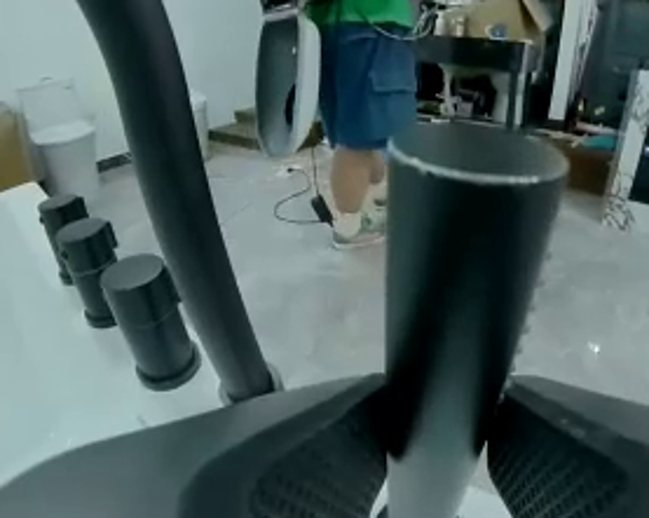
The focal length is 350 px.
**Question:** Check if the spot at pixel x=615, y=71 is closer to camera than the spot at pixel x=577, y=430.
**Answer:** No.

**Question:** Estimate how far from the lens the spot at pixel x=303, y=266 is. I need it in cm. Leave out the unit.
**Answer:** 141

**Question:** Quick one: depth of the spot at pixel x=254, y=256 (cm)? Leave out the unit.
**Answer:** 150

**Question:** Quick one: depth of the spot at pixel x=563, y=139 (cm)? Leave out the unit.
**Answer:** 176

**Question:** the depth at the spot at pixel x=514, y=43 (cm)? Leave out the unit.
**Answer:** 131

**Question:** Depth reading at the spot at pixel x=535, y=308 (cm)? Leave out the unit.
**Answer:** 104

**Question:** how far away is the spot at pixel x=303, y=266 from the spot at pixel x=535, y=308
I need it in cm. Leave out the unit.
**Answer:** 87

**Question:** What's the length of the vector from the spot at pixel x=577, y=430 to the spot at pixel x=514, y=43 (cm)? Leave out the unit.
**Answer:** 184

